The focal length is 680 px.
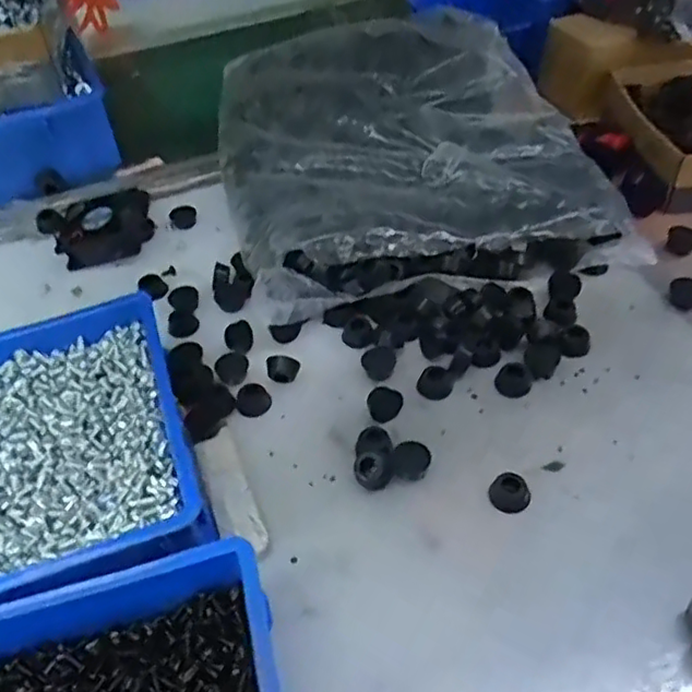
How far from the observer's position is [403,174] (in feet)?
1.83

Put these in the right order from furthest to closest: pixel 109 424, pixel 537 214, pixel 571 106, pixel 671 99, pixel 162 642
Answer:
1. pixel 571 106
2. pixel 671 99
3. pixel 537 214
4. pixel 109 424
5. pixel 162 642

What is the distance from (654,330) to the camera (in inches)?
19.49

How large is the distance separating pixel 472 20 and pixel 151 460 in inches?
19.86

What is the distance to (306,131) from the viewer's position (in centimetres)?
61.8

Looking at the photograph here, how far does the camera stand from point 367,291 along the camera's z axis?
0.53m

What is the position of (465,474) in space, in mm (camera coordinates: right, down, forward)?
(76, 82, 431)

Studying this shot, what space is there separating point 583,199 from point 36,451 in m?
0.43

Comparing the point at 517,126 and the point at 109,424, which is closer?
the point at 109,424

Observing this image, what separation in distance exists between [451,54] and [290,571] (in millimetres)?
458

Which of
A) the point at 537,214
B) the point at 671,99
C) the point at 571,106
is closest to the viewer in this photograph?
the point at 537,214

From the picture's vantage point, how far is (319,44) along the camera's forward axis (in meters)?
0.65

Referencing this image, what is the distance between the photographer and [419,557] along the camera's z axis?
15.64 inches

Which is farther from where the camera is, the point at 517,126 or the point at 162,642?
the point at 517,126

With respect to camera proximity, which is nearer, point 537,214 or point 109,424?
point 109,424

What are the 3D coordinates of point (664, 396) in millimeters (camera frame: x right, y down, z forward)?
(215, 34, 457)

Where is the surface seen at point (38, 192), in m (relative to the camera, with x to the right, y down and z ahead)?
(-0.298, -0.149, 0.657)

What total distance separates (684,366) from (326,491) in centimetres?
26.3

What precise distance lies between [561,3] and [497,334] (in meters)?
0.34

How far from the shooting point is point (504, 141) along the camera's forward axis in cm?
57.7

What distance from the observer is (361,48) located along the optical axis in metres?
0.64

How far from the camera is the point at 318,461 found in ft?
1.46

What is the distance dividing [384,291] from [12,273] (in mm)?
324
